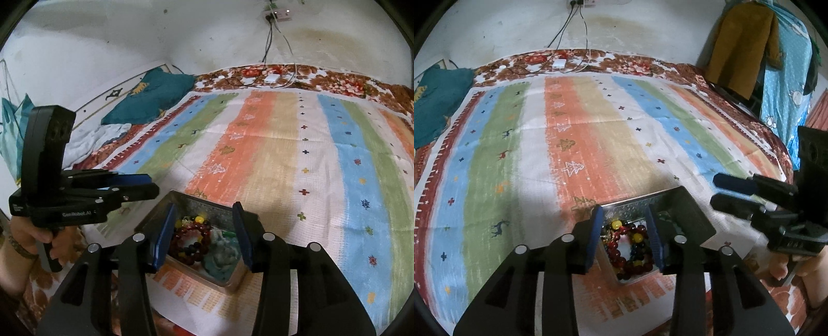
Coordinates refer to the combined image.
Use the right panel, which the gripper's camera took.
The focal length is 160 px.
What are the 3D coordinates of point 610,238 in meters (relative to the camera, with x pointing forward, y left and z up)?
(0.202, 0.017, -0.092)

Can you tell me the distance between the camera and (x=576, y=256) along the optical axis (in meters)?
0.066

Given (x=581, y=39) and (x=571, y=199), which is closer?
(x=571, y=199)

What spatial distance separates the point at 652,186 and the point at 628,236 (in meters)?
0.110

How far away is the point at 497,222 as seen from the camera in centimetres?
17.3

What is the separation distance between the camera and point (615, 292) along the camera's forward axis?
0.518ft

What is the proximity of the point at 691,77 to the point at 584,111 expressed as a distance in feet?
3.344

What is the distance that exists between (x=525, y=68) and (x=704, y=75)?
1.291 meters

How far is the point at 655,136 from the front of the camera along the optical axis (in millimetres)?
410

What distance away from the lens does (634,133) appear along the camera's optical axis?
0.397m

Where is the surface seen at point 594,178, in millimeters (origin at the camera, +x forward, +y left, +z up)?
(280, 51, -13)

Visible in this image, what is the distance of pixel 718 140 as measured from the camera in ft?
1.650

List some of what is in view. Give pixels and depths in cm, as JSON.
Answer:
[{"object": "dark lid", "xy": [683, 214], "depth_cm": 22.4}, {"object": "open metal tin", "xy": [634, 201], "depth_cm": 19.4}, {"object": "striped cloth", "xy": [595, 134], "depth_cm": 36.2}]

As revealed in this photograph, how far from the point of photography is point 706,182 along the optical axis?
32.6 centimetres

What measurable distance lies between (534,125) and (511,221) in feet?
0.819

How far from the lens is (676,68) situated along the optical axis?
3.253 feet

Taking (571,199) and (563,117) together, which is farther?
(563,117)
